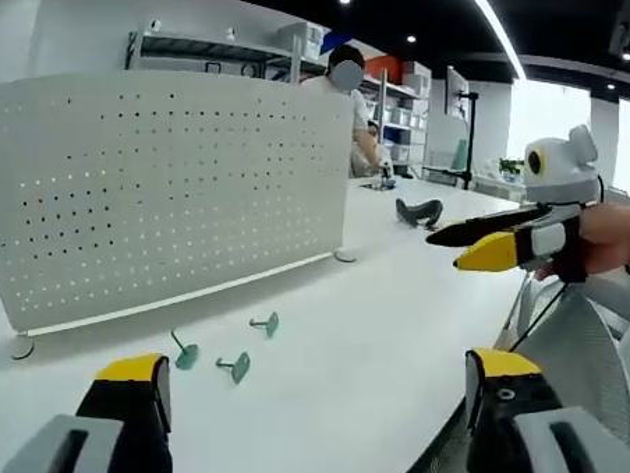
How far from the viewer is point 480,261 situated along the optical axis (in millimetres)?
190

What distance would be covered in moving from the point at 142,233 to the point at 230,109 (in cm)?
23.8

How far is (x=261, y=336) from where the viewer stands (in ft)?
1.333

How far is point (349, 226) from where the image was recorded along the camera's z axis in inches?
36.27

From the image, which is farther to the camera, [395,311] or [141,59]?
[141,59]

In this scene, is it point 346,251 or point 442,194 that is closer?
point 346,251

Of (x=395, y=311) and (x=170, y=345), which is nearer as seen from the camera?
(x=170, y=345)

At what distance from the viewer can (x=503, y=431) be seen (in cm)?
4.7

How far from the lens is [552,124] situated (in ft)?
12.083

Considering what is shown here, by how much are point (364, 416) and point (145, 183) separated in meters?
0.416

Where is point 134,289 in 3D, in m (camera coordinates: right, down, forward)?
(-0.287, 0.088, 0.403)

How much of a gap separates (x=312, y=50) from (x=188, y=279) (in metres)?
3.015

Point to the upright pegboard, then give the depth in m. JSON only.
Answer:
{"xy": [154, 191], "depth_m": 0.385}

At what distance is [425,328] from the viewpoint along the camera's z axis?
1.439 ft

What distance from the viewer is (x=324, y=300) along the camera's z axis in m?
0.514

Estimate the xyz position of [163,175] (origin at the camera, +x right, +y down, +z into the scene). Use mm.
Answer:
(-224, -88, 389)

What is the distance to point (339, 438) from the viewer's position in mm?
251

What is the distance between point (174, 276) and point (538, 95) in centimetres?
602.6
